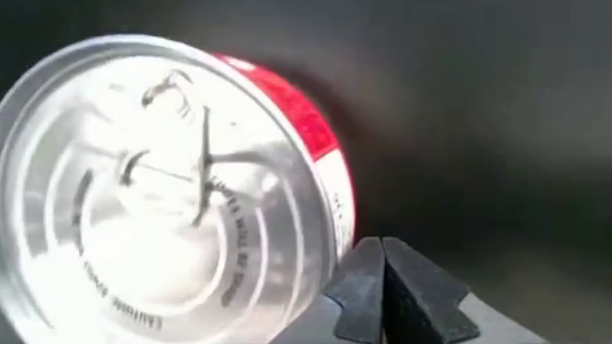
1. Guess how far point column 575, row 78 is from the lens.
10.1cm.
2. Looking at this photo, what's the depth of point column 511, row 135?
10.8cm.
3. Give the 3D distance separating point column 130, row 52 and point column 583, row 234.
12.7cm.
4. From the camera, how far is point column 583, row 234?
10.7cm.
